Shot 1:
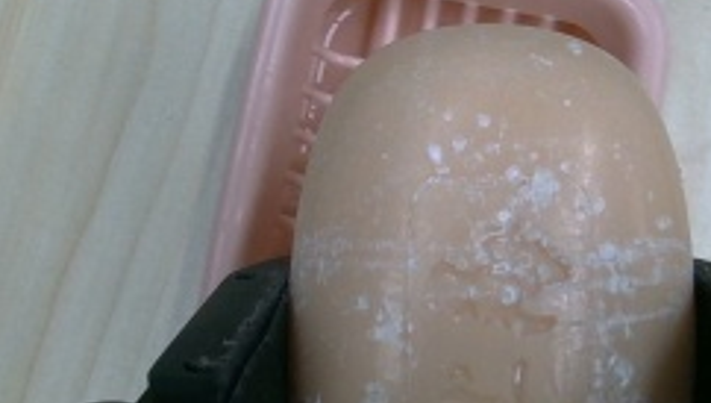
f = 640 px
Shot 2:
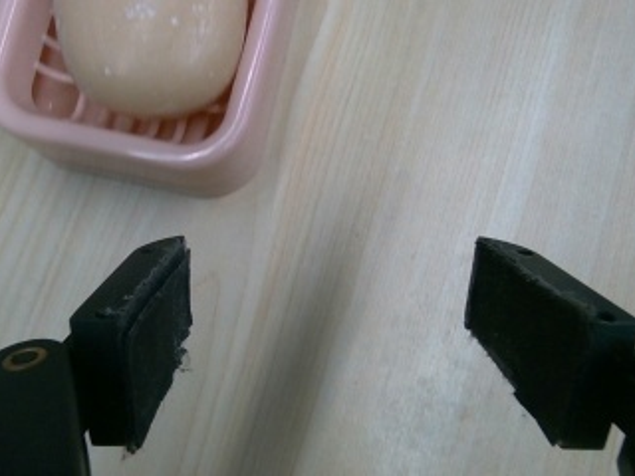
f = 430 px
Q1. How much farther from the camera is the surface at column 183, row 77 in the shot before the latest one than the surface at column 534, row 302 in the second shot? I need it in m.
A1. 0.093 meters

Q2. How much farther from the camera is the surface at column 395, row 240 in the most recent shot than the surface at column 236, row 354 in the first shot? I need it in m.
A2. 0.087 meters

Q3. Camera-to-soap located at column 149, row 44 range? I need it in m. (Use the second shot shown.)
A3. 0.116 meters

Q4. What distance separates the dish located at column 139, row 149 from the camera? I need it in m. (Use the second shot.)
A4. 0.123 meters

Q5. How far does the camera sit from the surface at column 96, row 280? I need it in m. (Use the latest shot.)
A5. 0.149 meters

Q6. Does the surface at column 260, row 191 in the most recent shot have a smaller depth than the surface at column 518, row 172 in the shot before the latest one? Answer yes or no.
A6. no

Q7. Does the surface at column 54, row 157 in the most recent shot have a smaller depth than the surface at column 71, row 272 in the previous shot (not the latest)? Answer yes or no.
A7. yes

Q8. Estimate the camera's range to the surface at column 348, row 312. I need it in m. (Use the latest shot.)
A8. 0.154 meters

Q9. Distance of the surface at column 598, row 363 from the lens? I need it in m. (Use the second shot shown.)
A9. 0.070 meters

